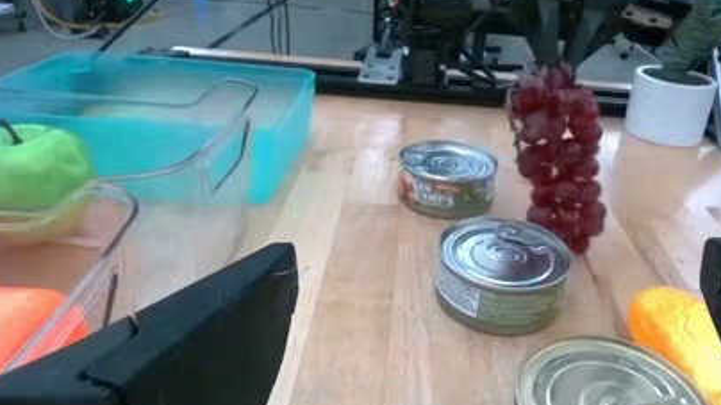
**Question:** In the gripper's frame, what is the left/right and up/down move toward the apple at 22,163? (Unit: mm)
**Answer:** Left: 279 mm, then down: 70 mm.

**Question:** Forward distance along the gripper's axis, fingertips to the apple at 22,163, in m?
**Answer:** 0.242 m.

